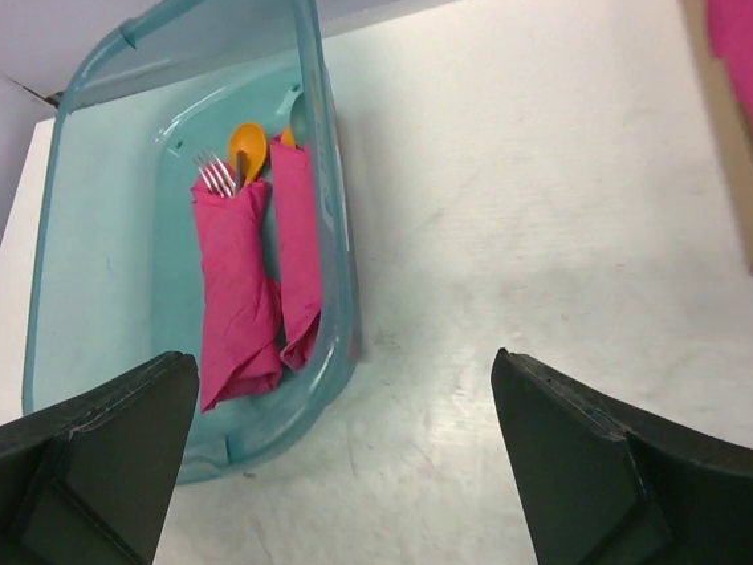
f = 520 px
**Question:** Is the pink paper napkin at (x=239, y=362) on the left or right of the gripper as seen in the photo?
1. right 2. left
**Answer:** 2

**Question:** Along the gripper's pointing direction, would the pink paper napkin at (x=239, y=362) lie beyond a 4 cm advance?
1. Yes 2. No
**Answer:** 1

